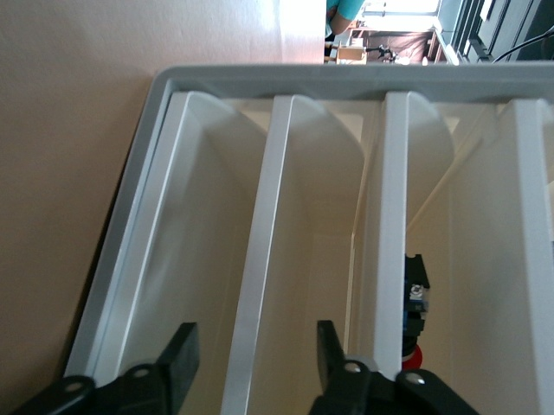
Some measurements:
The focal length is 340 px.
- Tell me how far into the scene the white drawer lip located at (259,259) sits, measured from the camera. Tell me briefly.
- I'd estimate 172 millimetres.
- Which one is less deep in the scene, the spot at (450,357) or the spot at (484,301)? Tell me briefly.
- It looks like the spot at (484,301) is nearer.
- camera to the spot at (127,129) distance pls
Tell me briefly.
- Estimated at 195 millimetres.
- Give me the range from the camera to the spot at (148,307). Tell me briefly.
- About 192 millimetres from the camera.
